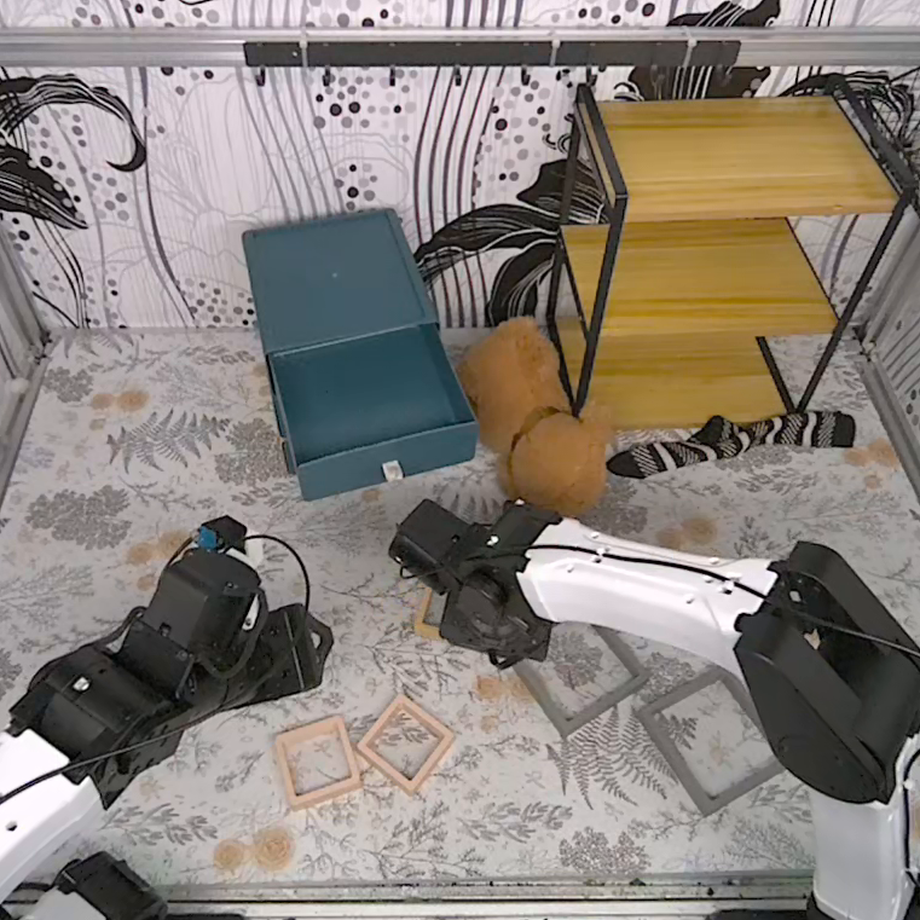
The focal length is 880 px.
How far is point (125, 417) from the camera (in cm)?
114.5
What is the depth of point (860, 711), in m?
0.50
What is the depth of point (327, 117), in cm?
102.6
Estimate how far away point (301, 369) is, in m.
0.98
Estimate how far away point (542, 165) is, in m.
1.08
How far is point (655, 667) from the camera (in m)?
0.92
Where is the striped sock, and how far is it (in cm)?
(719, 437), 110.1 cm
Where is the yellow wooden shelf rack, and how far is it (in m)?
(822, 166), 0.943 m
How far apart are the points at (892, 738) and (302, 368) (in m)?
0.67
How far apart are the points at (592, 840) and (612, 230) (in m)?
0.58
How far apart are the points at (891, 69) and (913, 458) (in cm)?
48.5
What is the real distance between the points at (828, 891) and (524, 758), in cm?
29.8
